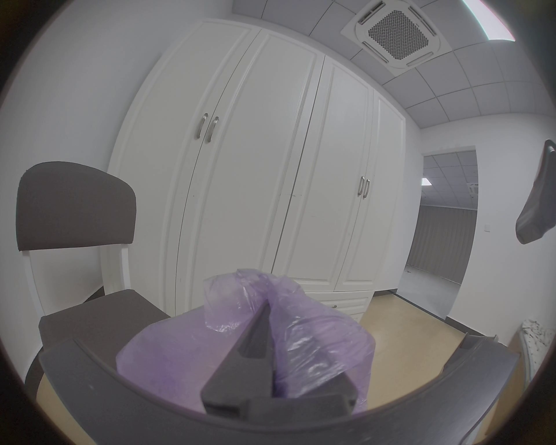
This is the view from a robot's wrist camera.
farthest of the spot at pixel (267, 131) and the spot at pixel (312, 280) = the spot at pixel (312, 280)
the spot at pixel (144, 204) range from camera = 456 millimeters
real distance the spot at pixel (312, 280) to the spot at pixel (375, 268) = 495 millimeters
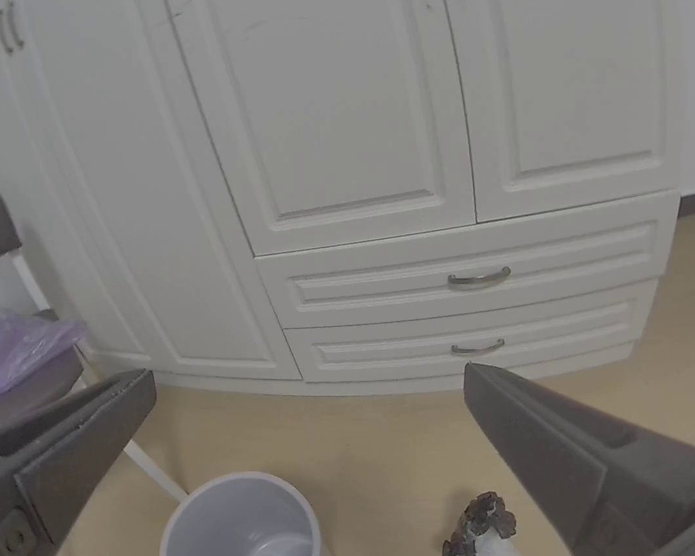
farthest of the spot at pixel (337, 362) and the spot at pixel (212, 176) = the spot at pixel (337, 362)
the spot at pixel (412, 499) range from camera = 621 millimeters
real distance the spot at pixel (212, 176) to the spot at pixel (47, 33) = 458 millimeters
